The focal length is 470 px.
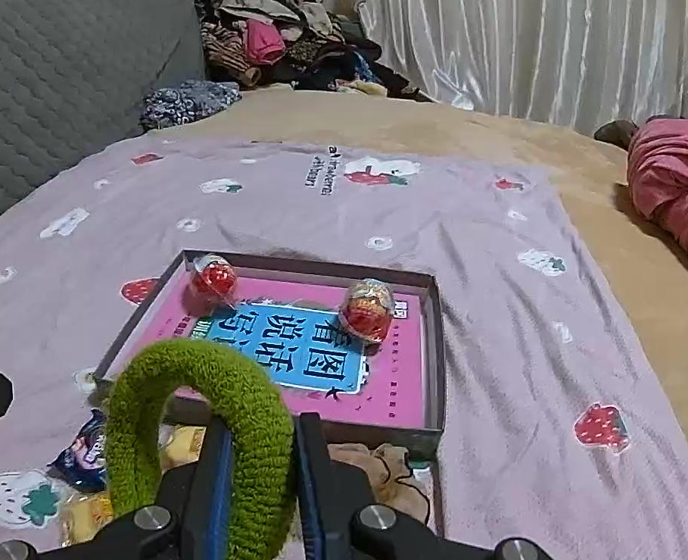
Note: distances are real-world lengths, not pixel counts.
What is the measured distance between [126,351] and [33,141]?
0.710 metres

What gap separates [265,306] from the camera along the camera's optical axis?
50.8 centimetres

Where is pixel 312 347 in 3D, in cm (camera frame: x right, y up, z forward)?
(-3.0, -6.7, 45.8)

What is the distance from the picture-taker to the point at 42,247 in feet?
1.882

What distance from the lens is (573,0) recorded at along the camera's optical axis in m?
2.102

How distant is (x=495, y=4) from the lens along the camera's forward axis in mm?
2146

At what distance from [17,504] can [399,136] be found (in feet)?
3.675

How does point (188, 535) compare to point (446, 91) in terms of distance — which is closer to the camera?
point (188, 535)

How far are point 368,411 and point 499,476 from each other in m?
0.128

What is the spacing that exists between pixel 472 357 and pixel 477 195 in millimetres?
432

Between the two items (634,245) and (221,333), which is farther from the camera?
(634,245)

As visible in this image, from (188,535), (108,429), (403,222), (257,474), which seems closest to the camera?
(188,535)

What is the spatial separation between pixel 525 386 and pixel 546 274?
0.756 ft

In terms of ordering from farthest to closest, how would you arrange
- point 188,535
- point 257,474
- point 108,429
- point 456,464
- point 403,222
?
point 403,222 > point 456,464 > point 108,429 > point 257,474 > point 188,535

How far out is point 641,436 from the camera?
1.198ft

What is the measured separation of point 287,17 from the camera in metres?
1.785

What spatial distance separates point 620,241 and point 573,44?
2172mm

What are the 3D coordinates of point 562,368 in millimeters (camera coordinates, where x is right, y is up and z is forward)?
(233, -88, 445)

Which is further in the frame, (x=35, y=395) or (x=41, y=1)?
(x=41, y=1)

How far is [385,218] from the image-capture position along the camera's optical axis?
2.275 feet

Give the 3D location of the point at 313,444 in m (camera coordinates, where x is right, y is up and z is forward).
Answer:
(-0.006, -0.036, 0.098)

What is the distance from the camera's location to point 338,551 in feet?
0.221

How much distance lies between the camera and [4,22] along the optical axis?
2.226 ft
